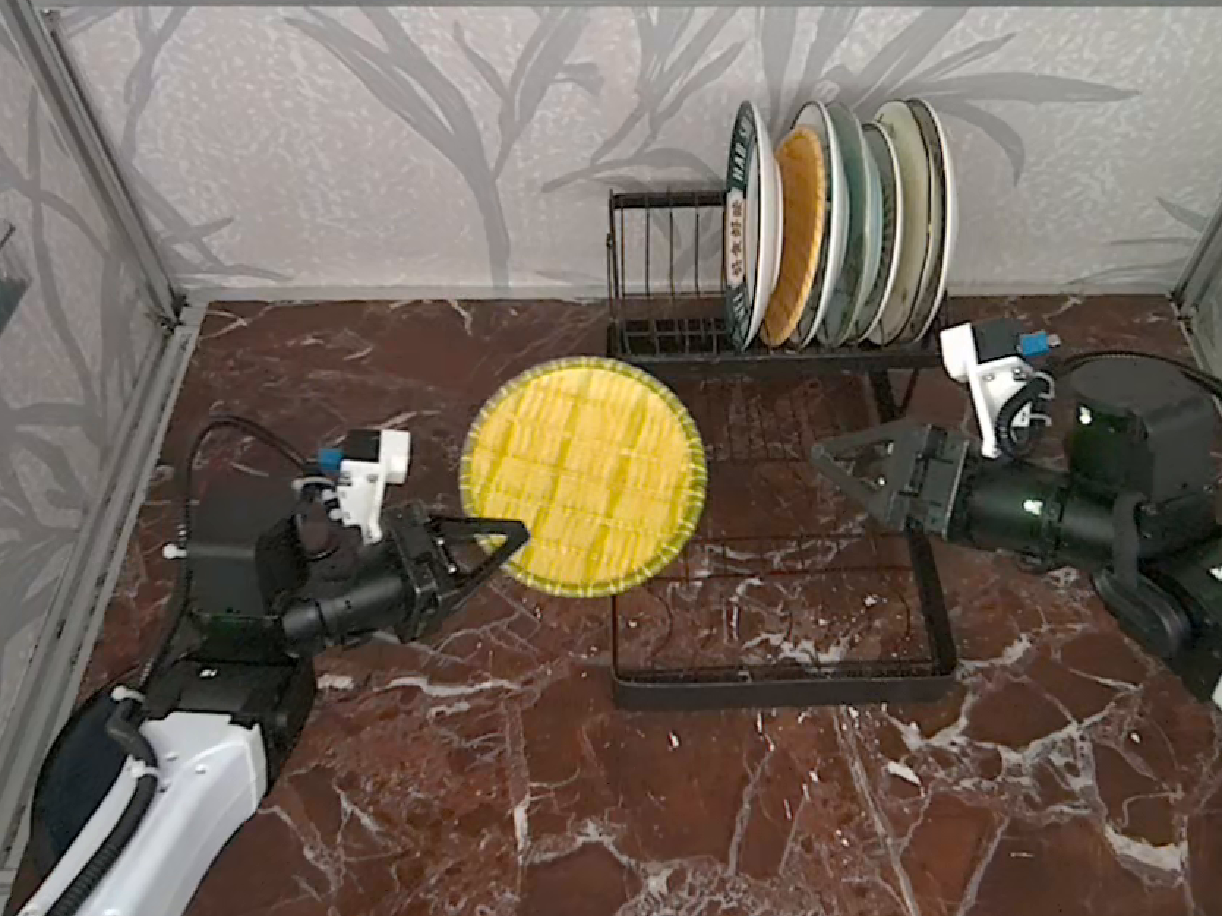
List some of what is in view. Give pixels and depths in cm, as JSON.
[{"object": "sunburst plate teal rim", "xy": [930, 128], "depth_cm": 81.1}, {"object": "cream plate with plum blossoms", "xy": [928, 185], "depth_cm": 79.2}, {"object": "sunburst plate near basket", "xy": [899, 113], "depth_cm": 84.8}]
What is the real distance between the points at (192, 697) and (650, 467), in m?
0.345
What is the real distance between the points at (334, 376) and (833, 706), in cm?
62.9
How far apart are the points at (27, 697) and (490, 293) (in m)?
0.630
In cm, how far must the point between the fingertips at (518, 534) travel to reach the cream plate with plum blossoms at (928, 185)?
39.4
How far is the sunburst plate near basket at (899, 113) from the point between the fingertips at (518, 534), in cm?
44.0
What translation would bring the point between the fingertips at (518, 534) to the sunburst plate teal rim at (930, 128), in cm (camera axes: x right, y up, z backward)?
30.6, 30.2, -3.2
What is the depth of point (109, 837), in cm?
50.4
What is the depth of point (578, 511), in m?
0.793
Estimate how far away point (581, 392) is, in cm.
81.4
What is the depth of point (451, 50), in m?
1.052
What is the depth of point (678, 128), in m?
1.126
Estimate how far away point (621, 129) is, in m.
1.127
